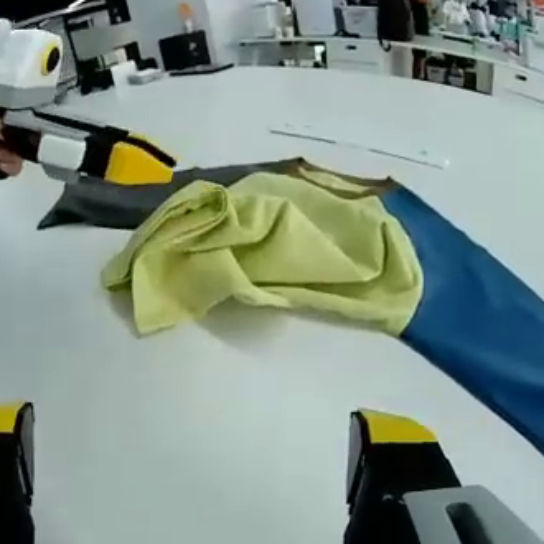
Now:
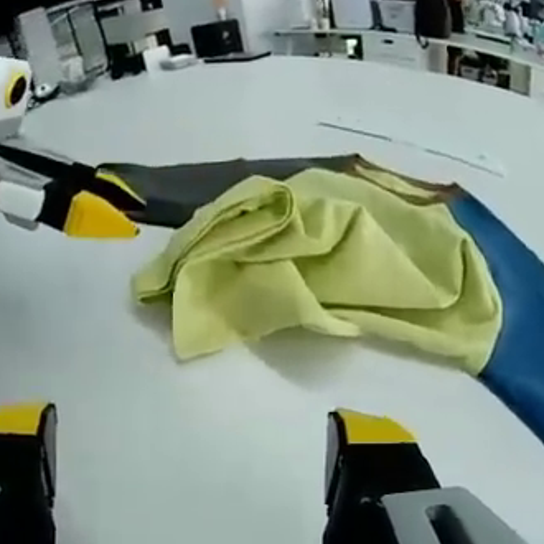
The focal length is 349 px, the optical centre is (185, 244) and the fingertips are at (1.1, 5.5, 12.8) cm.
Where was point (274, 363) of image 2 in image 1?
[217, 333]
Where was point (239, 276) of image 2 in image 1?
[186, 263]
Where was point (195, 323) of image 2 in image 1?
[152, 304]
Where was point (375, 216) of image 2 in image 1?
[301, 208]
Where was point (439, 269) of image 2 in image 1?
[361, 250]
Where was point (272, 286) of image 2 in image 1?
[213, 269]
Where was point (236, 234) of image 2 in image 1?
[182, 229]
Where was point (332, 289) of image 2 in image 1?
[263, 270]
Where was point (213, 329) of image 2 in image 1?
[167, 307]
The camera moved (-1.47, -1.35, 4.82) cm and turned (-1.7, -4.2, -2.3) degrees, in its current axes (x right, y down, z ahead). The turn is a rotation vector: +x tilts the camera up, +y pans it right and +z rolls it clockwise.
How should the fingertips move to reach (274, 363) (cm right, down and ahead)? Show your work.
In image 1: (217, 333)
Lens distortion: too large to triangulate
Depth by eye ≈ 18.8 cm
Right of the camera ≈ 5.1 cm
Down from the camera ≈ 6.8 cm
From the fingertips = (right, down, depth) − fingertips = (5.1, 6.8, 18.8) − (1.1, 5.5, 12.8) = (4.0, 1.3, 6.0) cm
Between the fingers? no
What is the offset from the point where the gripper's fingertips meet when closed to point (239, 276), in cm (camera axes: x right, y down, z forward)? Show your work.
In image 1: (186, 263)
Lens distortion: small
Without the rotation = (186, 263) rotated by (1.7, 4.2, 2.3) degrees = (211, 253)
Disparity in x = 211 − 239 = -28 px
Pixels from centre = 211 − 185 = 26 px
Depth = (focal length × move right − pixels from centre × move ahead) / disparity = (349 × (-1.47) − 26 × 4.82) / (-28) = (-513.03 − 125.32) / (-28) = -638.35 / (-28) = 22.8 cm
Right of the camera = (x − centre x) × depth / focal length = (239 − 185) × 22.8 / 349 = 3.5 cm
Down from the camera = (y − centre y) × depth / focal length = (276 − 244) × 22.8 / 349 = 2.1 cm
From the fingertips = (right, down, depth) − fingertips = (3.5, 2.1, 22.8) − (1.1, 5.5, 12.8) = (2.4, -3.4, 10.0) cm
Between the fingers? no
